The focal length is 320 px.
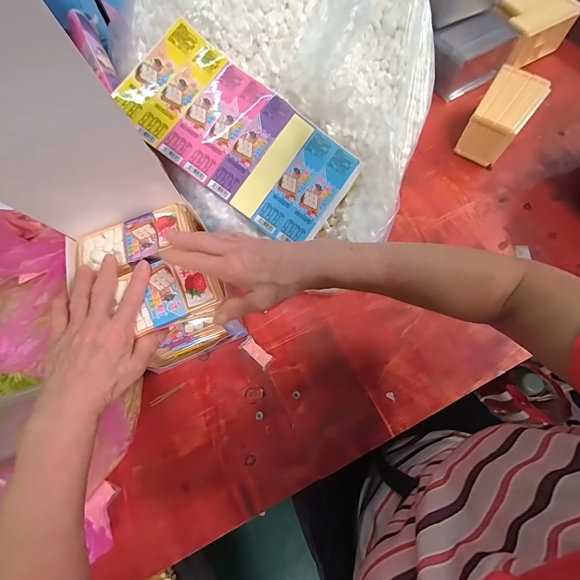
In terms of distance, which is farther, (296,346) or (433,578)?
(296,346)

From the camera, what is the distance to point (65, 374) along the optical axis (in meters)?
0.300

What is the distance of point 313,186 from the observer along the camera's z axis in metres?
0.491

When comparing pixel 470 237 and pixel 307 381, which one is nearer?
pixel 307 381

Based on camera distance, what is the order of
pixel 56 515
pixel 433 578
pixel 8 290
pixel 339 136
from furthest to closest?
pixel 339 136 → pixel 8 290 → pixel 56 515 → pixel 433 578

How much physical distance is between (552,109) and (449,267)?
584mm

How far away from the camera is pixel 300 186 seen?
489 millimetres

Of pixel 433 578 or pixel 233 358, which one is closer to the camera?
pixel 433 578

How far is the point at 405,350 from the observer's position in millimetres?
470

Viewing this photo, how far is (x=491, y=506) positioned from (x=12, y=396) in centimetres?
57.5

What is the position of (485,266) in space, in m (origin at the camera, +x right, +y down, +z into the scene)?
(0.180, -0.021, 0.295)

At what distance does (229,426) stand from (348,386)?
0.175m

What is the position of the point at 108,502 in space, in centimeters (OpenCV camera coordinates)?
(-22.8, 26.7, 40.7)

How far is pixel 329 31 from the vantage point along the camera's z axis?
486mm

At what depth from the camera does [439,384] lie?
1.484 feet

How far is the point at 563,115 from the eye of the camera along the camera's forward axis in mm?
610

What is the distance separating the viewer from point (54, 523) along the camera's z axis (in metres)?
0.242

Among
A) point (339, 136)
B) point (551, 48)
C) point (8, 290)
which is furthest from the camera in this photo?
point (551, 48)

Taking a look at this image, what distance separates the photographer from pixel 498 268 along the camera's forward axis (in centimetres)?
29.1

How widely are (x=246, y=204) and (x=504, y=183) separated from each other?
1.488ft

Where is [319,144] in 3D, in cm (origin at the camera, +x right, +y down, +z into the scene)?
(4.5, -22.1, 49.1)

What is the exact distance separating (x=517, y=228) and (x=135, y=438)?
0.669 meters

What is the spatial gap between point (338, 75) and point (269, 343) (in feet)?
1.331
